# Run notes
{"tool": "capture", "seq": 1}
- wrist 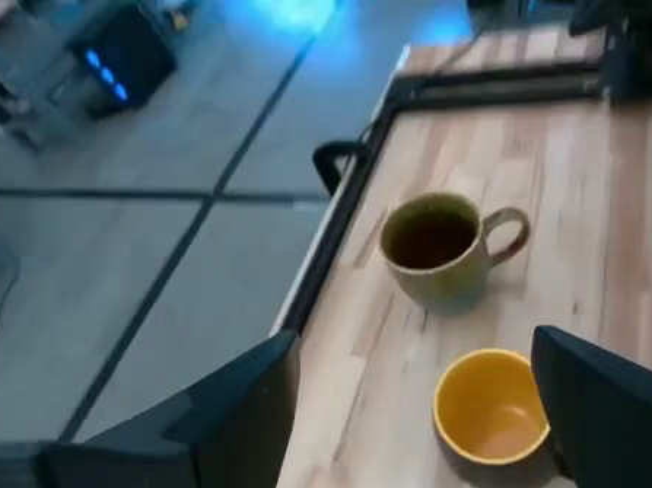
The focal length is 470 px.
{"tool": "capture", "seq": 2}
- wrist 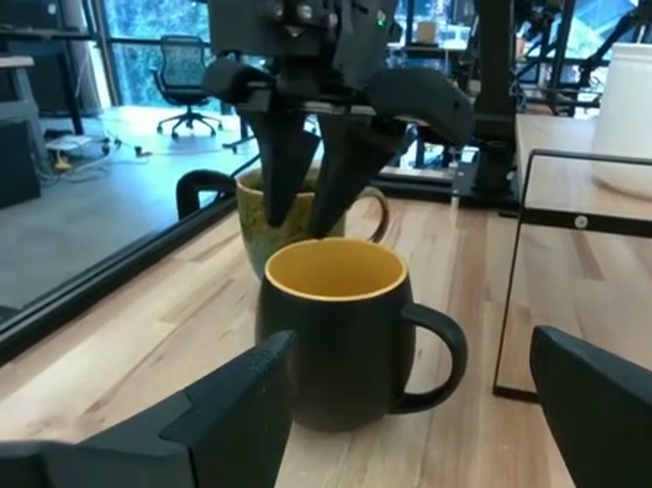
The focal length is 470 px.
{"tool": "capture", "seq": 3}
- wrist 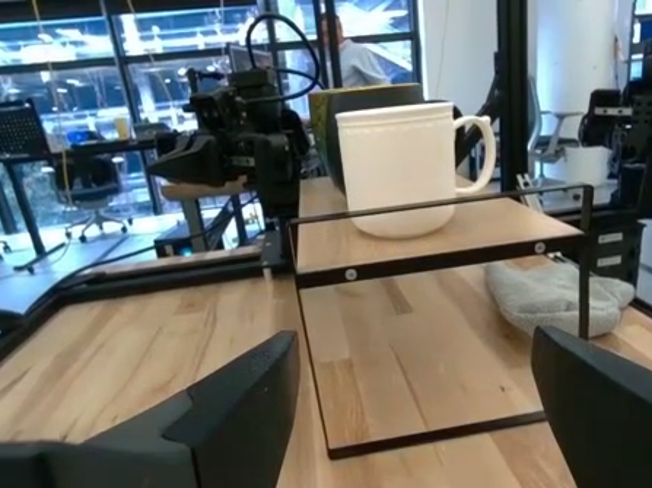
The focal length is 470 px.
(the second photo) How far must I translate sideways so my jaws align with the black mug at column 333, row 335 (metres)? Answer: Left by 0.031 m
